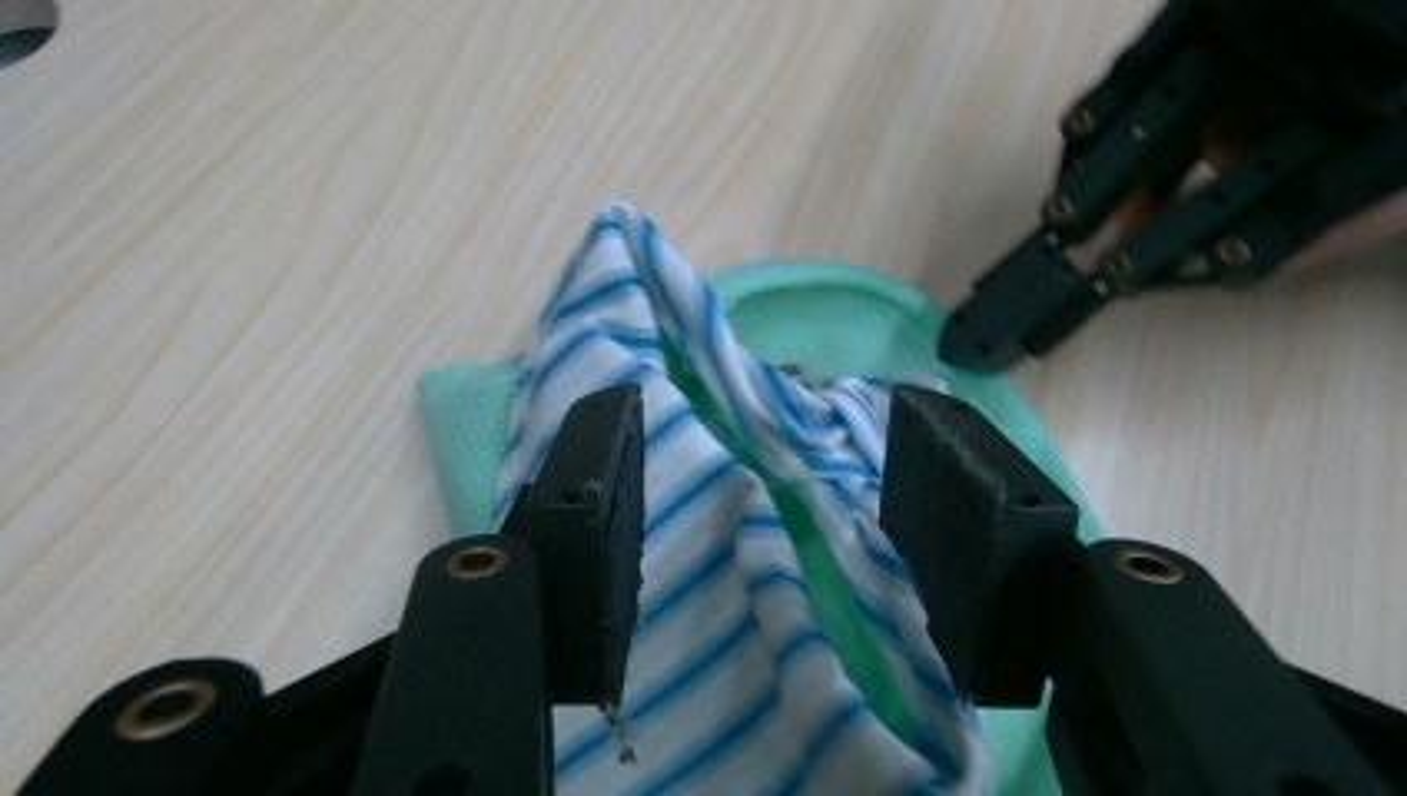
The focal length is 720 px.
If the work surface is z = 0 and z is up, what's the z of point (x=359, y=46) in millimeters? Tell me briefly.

Relative to the work surface, the height of point (x=359, y=46) is 0 millimeters.

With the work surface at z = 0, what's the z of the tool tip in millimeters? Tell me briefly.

The fingertips are 83 millimeters off the work surface.

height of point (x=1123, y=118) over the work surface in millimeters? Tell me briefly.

Point (x=1123, y=118) is 66 millimeters above the work surface.

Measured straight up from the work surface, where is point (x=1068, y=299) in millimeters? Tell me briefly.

Relative to the work surface, the height of point (x=1068, y=299) is 43 millimeters.

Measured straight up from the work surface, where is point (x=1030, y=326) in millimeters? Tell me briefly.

Relative to the work surface, the height of point (x=1030, y=326) is 36 millimeters.

